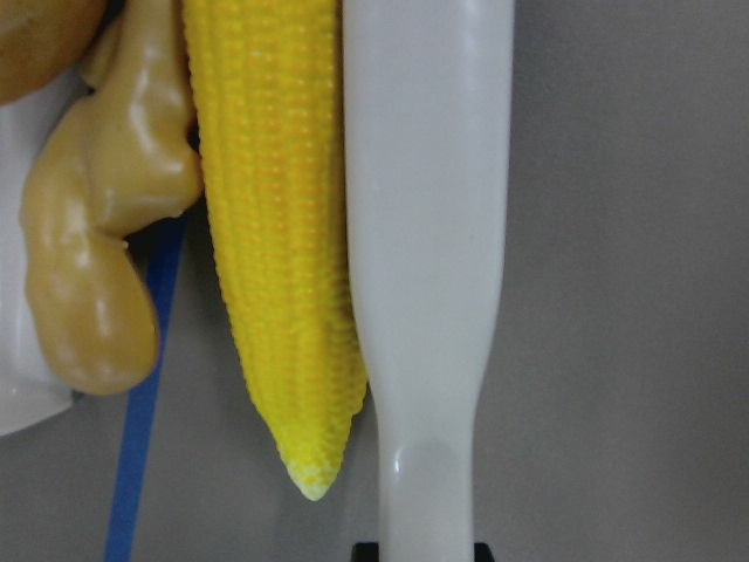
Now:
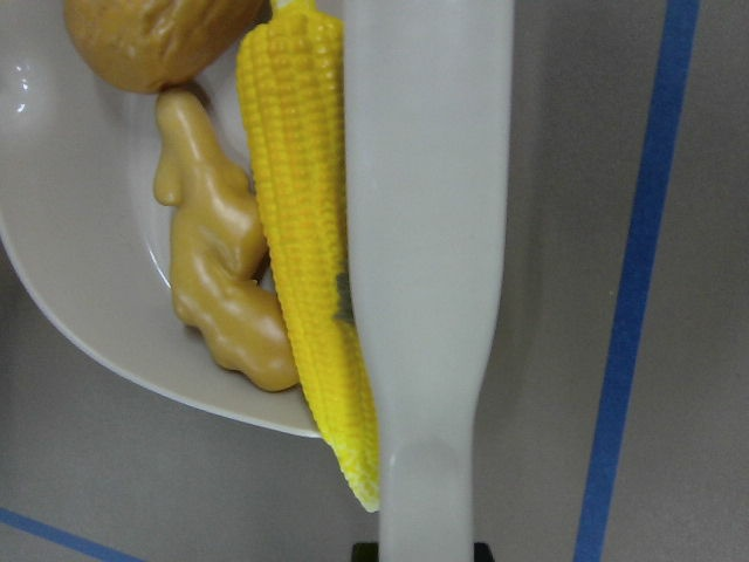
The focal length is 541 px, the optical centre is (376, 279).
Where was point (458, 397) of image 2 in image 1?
moved
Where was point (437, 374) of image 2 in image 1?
moved
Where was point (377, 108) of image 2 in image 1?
moved
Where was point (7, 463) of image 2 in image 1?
out of view
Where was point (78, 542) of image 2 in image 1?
out of view
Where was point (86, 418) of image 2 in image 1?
out of view
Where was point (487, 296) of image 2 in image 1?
moved
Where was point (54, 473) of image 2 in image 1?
out of view
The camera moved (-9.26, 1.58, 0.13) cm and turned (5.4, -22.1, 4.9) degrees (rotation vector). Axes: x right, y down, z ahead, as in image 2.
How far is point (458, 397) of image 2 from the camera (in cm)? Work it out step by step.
In image 1: it moved, so can't triangulate
Depth by eye ~ 11.9 cm
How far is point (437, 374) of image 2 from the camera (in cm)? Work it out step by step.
In image 1: it moved, so can't triangulate
Depth by eye ~ 11.8 cm
